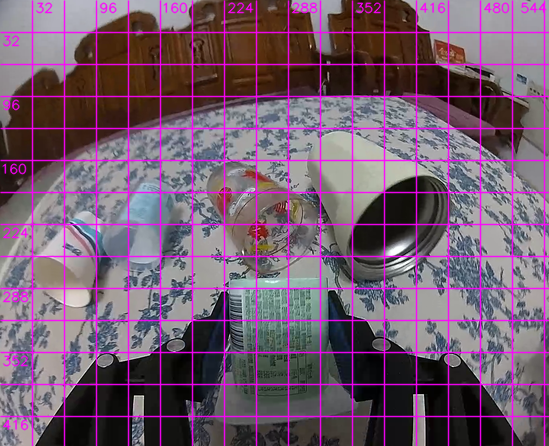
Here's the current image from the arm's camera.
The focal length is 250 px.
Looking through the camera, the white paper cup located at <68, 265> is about 6 in away.
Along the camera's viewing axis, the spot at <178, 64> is 40 in out.
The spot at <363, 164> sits 6 in from the camera.
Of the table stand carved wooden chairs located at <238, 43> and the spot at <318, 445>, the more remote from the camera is the table stand carved wooden chairs located at <238, 43>.
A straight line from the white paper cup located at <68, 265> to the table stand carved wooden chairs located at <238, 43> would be 50 in long.
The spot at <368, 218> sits 7 in from the camera.
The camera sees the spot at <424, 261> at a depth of 7 in.
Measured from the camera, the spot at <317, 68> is 41 in away.
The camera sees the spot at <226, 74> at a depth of 42 in.
